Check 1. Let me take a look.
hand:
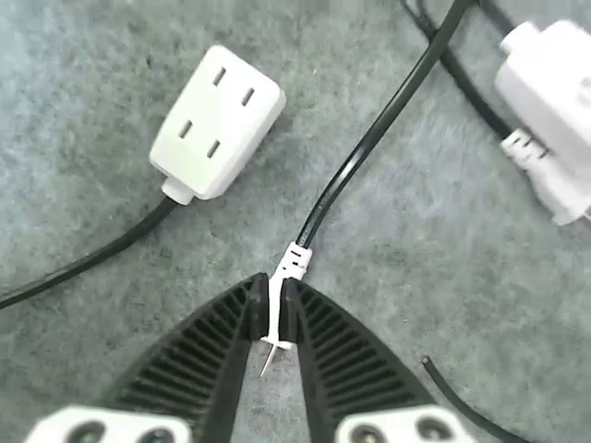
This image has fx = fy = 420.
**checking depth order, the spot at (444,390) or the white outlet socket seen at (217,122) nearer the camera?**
white outlet socket seen at (217,122)

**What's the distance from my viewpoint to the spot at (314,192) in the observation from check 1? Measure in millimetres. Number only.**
169

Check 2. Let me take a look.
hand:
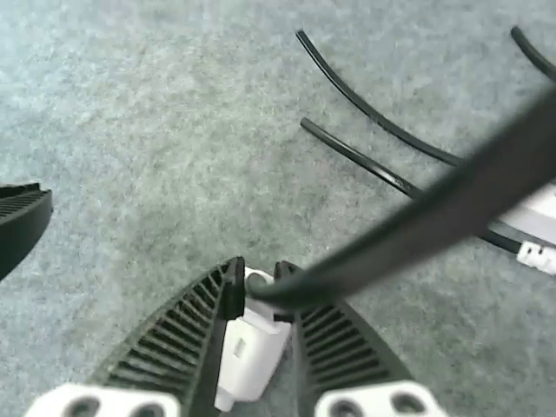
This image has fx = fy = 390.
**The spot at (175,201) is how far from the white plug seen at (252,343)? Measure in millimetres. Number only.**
105

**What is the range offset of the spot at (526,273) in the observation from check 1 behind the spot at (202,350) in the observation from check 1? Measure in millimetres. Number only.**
77

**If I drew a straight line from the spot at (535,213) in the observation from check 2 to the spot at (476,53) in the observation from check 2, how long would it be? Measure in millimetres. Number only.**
107

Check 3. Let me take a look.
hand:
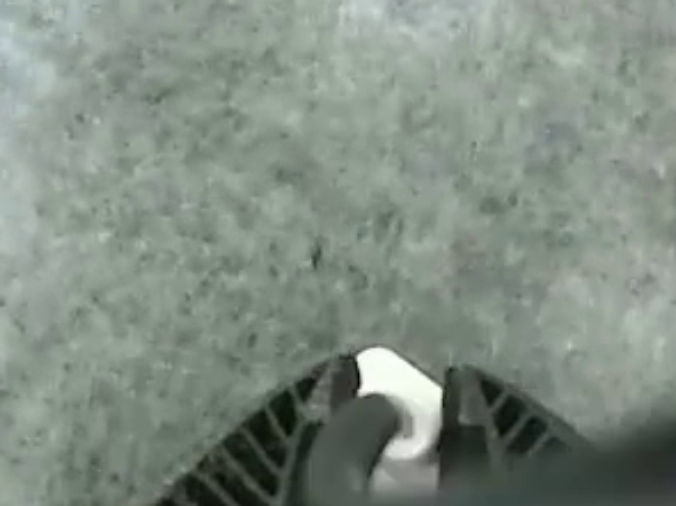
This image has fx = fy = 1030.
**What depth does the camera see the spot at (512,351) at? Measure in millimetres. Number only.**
165

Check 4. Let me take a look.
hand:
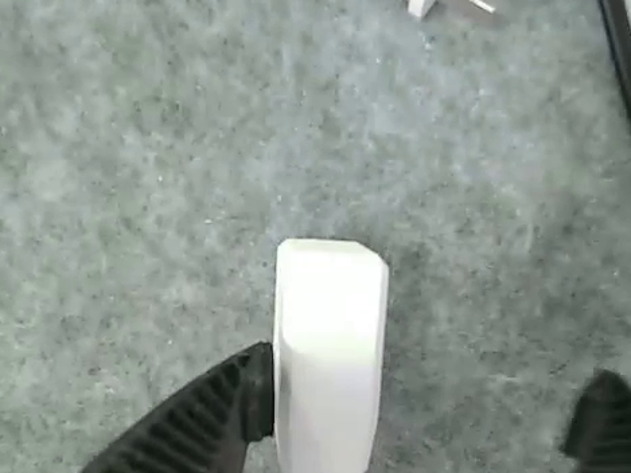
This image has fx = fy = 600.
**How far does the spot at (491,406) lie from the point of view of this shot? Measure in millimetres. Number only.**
155

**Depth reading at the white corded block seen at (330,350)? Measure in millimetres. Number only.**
120

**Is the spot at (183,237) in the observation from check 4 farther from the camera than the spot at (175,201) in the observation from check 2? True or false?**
False

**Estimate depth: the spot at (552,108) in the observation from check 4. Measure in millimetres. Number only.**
157

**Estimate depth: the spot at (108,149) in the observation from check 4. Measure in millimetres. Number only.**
149

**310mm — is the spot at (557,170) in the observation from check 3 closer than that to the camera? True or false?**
True

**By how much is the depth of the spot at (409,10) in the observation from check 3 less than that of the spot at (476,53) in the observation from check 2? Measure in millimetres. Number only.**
31

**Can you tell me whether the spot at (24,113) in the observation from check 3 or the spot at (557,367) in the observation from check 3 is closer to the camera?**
spot at (557,367) in the observation from check 3

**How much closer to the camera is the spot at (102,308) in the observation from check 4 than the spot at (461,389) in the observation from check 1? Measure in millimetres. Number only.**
25

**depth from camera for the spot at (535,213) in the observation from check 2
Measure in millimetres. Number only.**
151

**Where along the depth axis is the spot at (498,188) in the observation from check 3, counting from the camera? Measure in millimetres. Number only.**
172

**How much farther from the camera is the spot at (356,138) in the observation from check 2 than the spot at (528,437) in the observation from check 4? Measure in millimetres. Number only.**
56

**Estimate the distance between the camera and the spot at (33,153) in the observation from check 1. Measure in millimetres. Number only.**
168

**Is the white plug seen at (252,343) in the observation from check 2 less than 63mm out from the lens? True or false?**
False

